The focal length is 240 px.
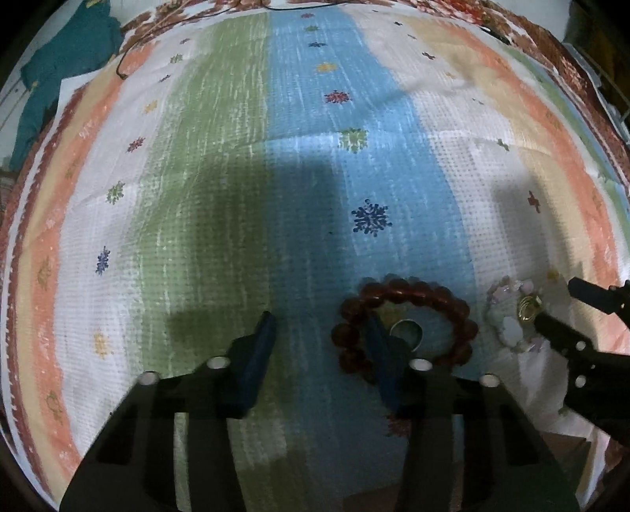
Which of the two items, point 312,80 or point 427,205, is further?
point 312,80

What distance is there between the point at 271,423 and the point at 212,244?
0.102 meters

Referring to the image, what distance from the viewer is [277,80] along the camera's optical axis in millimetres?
172

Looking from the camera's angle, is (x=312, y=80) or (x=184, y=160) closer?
(x=184, y=160)

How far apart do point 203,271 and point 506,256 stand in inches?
7.35

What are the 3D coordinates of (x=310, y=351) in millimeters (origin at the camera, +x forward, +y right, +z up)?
(113, -5, -45)

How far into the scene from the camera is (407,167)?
142 millimetres

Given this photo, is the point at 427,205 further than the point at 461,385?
Yes

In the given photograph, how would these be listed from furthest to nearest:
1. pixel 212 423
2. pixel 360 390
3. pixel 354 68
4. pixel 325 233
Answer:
pixel 354 68 → pixel 325 233 → pixel 360 390 → pixel 212 423

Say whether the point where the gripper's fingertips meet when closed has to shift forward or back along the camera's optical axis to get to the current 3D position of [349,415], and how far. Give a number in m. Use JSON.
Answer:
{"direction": "back", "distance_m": 0.026}

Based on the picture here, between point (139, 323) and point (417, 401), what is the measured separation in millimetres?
147

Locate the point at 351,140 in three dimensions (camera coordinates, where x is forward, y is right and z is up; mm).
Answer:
(148, 22, 81)

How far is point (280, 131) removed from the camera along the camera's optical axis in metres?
0.152

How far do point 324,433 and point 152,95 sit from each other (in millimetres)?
346

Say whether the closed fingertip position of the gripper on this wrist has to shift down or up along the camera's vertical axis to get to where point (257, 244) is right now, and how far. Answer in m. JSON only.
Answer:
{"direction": "up", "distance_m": 0.043}

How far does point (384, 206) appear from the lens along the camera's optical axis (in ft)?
0.442

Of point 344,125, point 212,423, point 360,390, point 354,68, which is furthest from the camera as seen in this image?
point 354,68

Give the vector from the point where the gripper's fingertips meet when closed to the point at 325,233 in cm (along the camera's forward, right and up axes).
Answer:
(0.1, 0.4, 4.9)

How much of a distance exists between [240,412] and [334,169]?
0.136 meters

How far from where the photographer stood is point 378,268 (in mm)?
126

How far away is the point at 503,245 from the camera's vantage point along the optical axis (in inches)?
4.97

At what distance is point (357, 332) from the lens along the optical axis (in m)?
0.116

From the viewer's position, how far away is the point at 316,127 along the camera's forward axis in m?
0.152

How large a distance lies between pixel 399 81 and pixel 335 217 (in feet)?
0.523

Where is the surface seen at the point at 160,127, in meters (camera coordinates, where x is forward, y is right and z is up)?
(0.161, -0.145, 0.121)

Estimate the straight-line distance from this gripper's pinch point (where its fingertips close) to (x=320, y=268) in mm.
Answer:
31

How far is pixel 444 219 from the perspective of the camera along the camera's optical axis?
132 mm
